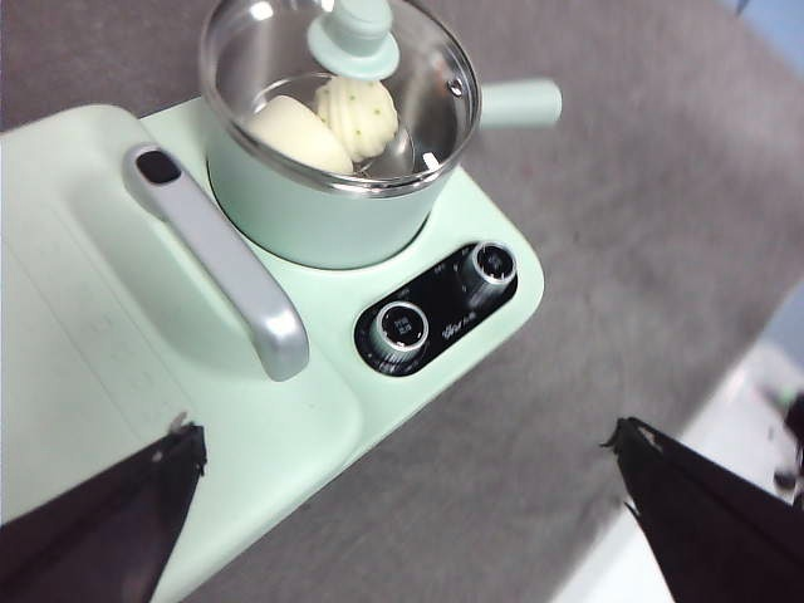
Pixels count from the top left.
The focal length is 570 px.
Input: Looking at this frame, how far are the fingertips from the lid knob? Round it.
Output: ~0.23 m
